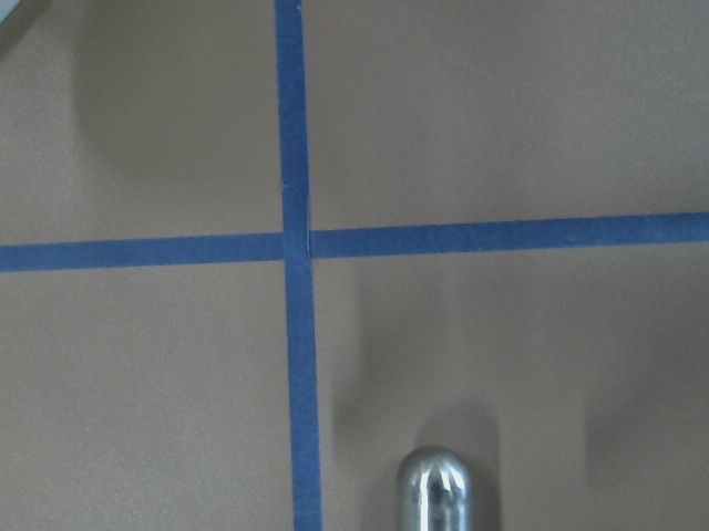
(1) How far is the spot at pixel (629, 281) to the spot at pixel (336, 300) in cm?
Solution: Roughly 9.8 cm.
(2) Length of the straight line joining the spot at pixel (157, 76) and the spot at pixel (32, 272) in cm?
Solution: Straight line: 8.5 cm.
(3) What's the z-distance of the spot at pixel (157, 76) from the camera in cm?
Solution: Depth: 18.5 cm.
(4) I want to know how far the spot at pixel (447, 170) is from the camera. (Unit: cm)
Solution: Roughly 17.5 cm from the viewpoint.
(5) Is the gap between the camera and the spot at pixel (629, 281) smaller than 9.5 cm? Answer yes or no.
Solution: no
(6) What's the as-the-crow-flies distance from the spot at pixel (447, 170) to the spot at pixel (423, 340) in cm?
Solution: They're about 5.8 cm apart.
